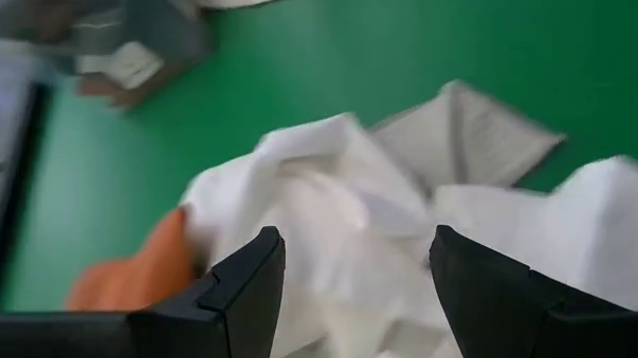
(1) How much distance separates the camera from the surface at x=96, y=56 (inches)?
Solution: It's about 12.9 inches away.
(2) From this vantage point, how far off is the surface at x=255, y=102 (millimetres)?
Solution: Around 324 millimetres.
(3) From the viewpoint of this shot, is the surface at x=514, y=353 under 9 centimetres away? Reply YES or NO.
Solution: YES
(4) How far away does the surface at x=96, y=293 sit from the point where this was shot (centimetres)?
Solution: Roughly 29.8 centimetres.
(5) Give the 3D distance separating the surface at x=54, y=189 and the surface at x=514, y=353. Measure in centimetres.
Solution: That's roughly 47.4 centimetres.
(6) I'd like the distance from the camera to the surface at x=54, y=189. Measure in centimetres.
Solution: Looks like 39.3 centimetres.
